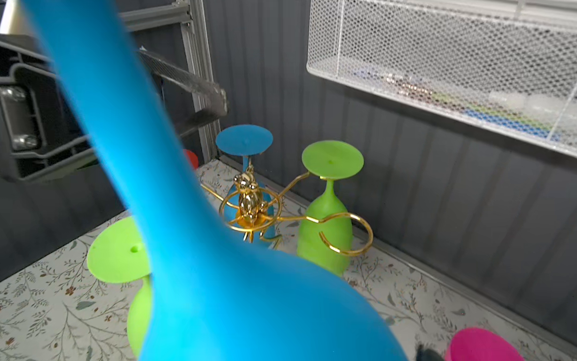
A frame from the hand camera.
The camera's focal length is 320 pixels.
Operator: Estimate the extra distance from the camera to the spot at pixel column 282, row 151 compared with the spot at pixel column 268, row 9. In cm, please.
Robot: 16.8 cm
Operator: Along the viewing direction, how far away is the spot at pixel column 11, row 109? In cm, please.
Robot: 15.1 cm
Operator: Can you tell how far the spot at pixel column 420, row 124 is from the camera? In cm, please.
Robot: 54.8 cm
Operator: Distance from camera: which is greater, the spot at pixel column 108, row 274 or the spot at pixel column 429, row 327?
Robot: the spot at pixel column 429, row 327
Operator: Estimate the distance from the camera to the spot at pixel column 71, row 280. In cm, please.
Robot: 62.6 cm
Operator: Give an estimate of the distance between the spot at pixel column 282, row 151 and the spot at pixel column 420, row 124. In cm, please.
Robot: 36.8 cm
